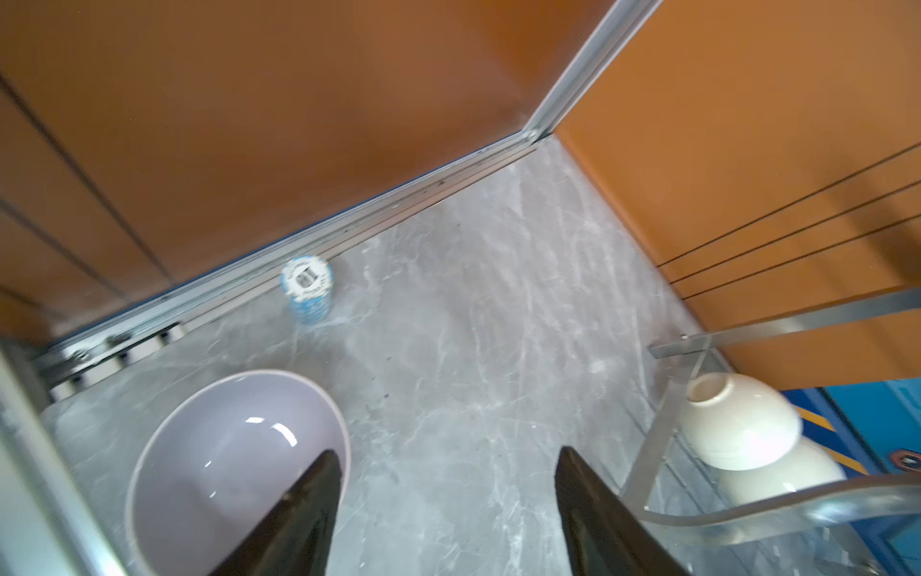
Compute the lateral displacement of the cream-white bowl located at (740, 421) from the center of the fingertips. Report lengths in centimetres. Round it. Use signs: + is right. 31
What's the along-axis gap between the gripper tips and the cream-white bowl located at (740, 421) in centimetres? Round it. 19
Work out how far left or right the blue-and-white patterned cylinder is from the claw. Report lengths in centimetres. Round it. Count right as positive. -12
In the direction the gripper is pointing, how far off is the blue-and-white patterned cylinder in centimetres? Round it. 18
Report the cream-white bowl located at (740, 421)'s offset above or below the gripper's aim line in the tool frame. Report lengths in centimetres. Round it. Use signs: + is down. 19
